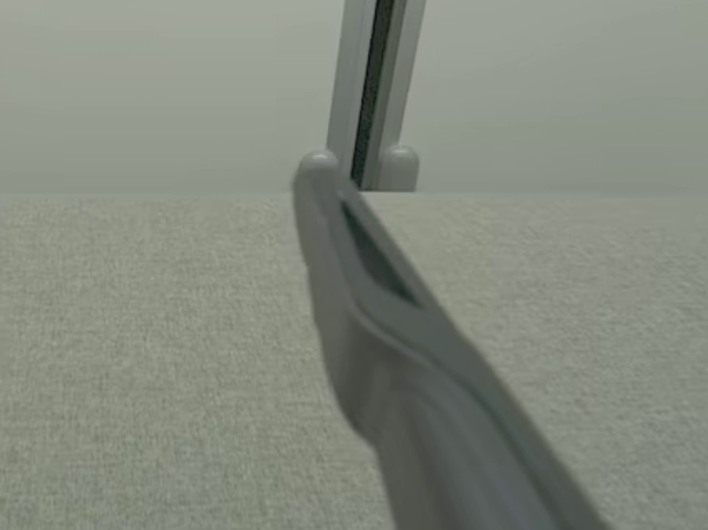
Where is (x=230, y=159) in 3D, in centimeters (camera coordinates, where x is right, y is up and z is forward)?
(-11.9, 10.4, 78.8)

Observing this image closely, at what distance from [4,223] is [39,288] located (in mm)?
72

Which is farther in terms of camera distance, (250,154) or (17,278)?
(250,154)

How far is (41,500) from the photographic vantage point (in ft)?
0.813

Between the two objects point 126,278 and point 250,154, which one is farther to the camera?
point 250,154

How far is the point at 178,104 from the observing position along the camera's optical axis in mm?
743

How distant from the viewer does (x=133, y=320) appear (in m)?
0.335

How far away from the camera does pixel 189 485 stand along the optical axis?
26.5 cm

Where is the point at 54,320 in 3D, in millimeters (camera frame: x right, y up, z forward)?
(-124, -24, 327)

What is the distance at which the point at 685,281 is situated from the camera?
427 mm

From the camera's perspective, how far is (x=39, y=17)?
2.176ft

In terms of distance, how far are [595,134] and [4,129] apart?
0.598m

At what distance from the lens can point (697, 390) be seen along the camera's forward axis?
1.152 ft

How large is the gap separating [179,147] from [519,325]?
1.573ft

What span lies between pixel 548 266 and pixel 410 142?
1.450 ft

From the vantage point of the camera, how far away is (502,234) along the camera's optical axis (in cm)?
45.1

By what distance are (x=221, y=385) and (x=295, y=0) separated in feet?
1.655

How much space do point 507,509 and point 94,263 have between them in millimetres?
334

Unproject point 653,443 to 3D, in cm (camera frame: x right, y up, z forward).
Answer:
(10.4, -6.3, 31.9)

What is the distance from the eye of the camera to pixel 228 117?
76.5cm
